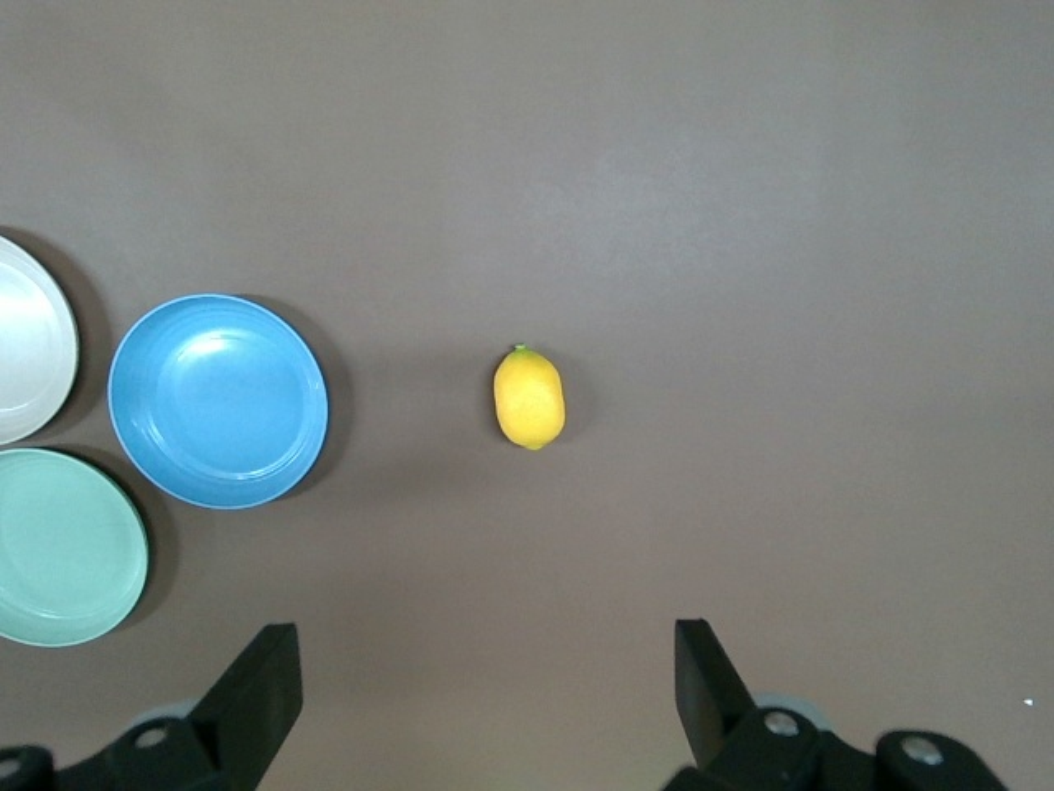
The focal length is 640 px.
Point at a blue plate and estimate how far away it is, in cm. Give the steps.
Location: (218, 386)
Endpoints: (109, 401), (326, 401)
Size in the image = 326 − 109 = 217 px
Physical size ≈ 19.5 cm
Distance from the camera = focal length × physical size ÷ size in the image = 640 × 19.5 ÷ 217 = 57.5 cm
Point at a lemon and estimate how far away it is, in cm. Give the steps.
Location: (529, 394)
Endpoints: (529, 348), (529, 449)
Size in the image = 449 − 348 = 101 px
Physical size ≈ 8.6 cm
Distance from the camera = focal length × physical size ÷ size in the image = 640 × 8.6 ÷ 101 = 54.5 cm
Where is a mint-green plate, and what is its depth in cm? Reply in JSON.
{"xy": [74, 559], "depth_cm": 61.2}
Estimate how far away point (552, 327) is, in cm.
58.2
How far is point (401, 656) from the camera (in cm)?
64.0
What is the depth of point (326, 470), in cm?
60.7
